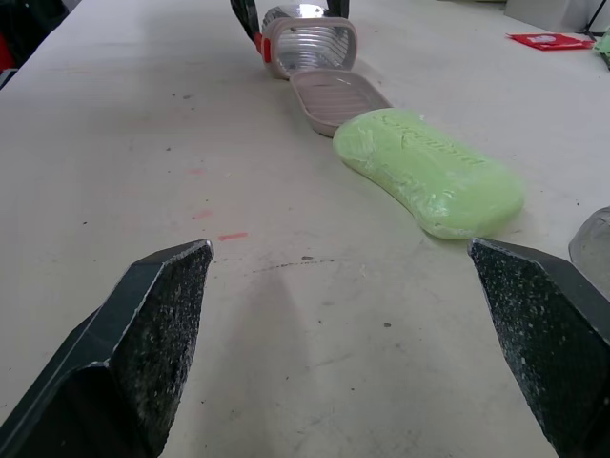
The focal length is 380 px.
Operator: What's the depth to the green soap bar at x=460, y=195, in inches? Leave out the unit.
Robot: 5.7
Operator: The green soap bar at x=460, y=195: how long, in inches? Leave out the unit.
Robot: 3.5
